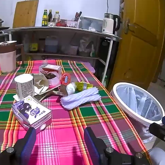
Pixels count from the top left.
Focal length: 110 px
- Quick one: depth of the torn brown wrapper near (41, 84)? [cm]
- 29 centimeters
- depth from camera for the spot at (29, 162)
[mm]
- 112 millimeters
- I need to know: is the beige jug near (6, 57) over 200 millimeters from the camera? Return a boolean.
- True
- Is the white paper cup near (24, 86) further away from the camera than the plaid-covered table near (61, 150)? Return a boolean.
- True
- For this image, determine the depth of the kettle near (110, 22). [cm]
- 91 centimeters
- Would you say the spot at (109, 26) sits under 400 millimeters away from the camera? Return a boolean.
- False
